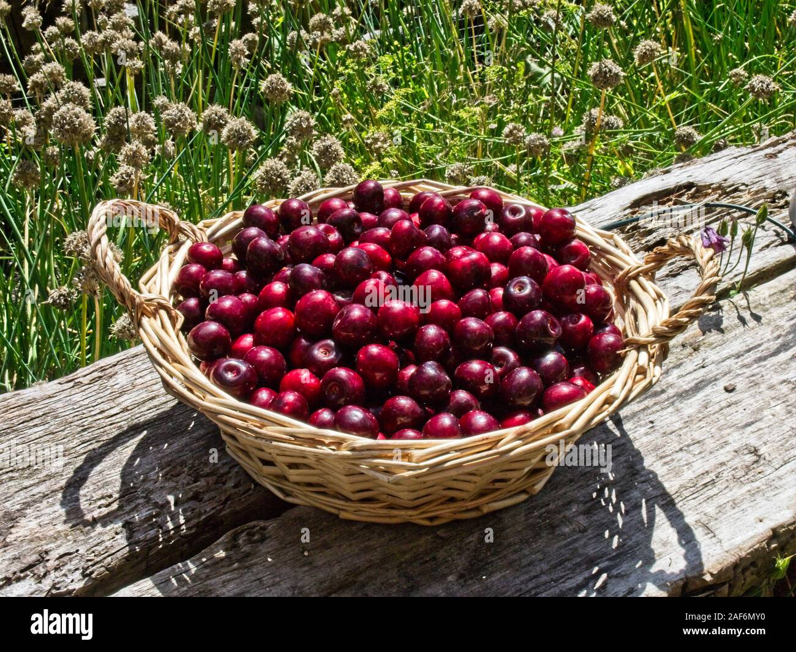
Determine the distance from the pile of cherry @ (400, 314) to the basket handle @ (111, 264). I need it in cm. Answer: 16.0 centimeters.
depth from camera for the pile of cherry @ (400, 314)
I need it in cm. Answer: 65.1 centimeters.
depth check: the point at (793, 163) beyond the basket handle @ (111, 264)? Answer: Yes.
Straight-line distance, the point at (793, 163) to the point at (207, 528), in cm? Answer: 53.1 centimeters.
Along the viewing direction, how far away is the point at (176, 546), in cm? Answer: 66.1 centimeters.
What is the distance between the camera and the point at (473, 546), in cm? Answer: 64.6 centimeters.
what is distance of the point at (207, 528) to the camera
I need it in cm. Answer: 66.7 centimeters.
